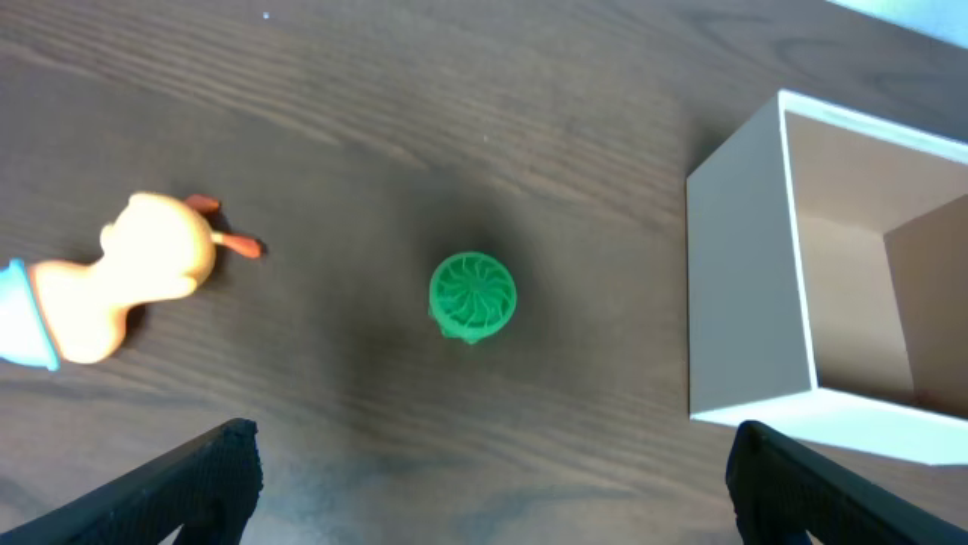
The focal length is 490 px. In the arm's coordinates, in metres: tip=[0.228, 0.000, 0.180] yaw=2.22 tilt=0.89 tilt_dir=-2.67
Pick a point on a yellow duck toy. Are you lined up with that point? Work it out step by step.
Yellow duck toy: pixel (68, 300)
Where the gripper would land if it went straight down: (407, 471)
Error right in the picture ≈ -0.167 m
Error up in the picture ≈ 0.071 m
Picture right, in the arm's axes = (cos(yaw), sin(yaw)) = (cos(2.22), sin(2.22)) = (-0.605, 0.797)
Picture up, in the arm's axes = (-sin(yaw), cos(yaw)) = (-0.797, -0.605)
Move = error right · picture right + error up · picture up = -0.167 · (-0.605, 0.797) + 0.071 · (-0.797, -0.605) = (0.044, -0.176) m
Goal = tip + move = (0.228, 0.000) + (0.044, -0.176) = (0.272, -0.176) m
Length of the move = √(0.044² + (-0.176)²) = 0.181 m
Lined up (within 0.02 m)? 0.181 ≥ 0.02, so no
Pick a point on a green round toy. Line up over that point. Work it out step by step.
Green round toy: pixel (472, 282)
Where the gripper would land if it went straight down: (407, 471)
Error right in the picture ≈ 0.028 m
Error up in the picture ≈ 0.103 m
Picture right, in the arm's axes = (cos(yaw), sin(yaw)) = (cos(2.22), sin(2.22)) = (-0.605, 0.797)
Picture up, in the arm's axes = (-sin(yaw), cos(yaw)) = (-0.797, -0.605)
Move = error right · picture right + error up · picture up = 0.028 · (-0.605, 0.797) + 0.103 · (-0.797, -0.605) = (-0.099, -0.040) m
Goal = tip + move = (0.228, 0.000) + (-0.099, -0.040) = (0.129, -0.040) m
Length of the move = √((-0.099)² + (-0.040)²) = 0.107 m
Lined up to begin with (within 0.02 m)? 0.107 ≥ 0.02, so no
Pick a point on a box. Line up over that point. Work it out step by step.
Box: pixel (828, 202)
Where the gripper would land if it went straight down: (407, 471)
Error right in the picture ≈ 0.304 m
Error up in the picture ≈ 0.195 m
Picture right, in the arm's axes = (cos(yaw), sin(yaw)) = (cos(2.22), sin(2.22)) = (-0.605, 0.797)
Picture up, in the arm's axes = (-sin(yaw), cos(yaw)) = (-0.797, -0.605)
Move = error right · picture right + error up · picture up = 0.304 · (-0.605, 0.797) + 0.195 · (-0.797, -0.605) = (-0.339, 0.124) m
Goal = tip + move = (0.228, 0.000) + (-0.339, 0.124) = (-0.111, 0.124) m
Length of the move = √((-0.339)² + 0.124²) = 0.361 m
Lined up to begin with (within 0.02 m)? 0.361 ≥ 0.02, so no
